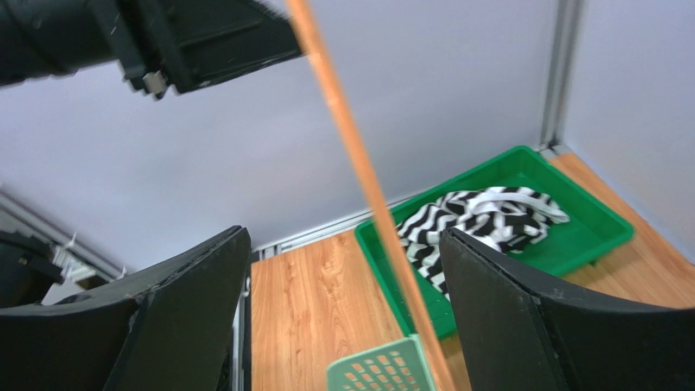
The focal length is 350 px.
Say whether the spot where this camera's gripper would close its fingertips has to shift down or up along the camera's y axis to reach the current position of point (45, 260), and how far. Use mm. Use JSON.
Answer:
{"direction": "down", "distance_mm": 55}

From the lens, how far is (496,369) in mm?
93

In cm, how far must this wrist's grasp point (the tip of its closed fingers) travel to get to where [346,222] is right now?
63.4

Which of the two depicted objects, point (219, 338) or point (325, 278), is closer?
point (219, 338)

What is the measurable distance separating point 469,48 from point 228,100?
414 millimetres

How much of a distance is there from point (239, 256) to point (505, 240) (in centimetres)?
50.1

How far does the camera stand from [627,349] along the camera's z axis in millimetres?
52

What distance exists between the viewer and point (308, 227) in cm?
82.7

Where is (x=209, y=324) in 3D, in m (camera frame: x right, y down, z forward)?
(-0.042, 0.041, 0.111)

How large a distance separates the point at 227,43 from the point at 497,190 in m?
0.48

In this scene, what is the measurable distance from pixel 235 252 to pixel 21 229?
764 mm

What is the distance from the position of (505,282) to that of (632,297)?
57.6 cm

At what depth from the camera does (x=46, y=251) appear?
382 mm

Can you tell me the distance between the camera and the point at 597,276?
21.05 inches

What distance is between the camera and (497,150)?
0.77 meters

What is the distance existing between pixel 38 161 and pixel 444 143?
74.7cm

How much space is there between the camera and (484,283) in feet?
0.33

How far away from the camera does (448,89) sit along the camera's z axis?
2.096ft

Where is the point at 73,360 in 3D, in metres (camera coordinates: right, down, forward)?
(-0.045, 0.028, 0.058)

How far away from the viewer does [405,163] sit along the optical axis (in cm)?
74.6

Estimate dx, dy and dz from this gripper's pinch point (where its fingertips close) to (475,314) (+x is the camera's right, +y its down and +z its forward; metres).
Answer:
(0.042, 0.020, -0.042)

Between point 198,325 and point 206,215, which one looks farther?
point 206,215

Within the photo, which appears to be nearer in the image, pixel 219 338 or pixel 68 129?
pixel 219 338

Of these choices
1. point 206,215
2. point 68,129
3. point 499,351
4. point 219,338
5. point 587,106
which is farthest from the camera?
point 206,215

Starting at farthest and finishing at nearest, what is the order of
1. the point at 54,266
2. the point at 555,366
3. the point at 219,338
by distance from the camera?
the point at 54,266 → the point at 219,338 → the point at 555,366

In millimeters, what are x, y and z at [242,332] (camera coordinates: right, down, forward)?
(-190, 261, 661)

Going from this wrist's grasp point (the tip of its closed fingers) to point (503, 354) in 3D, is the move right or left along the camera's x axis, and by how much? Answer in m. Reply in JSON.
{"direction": "right", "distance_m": 0.042}
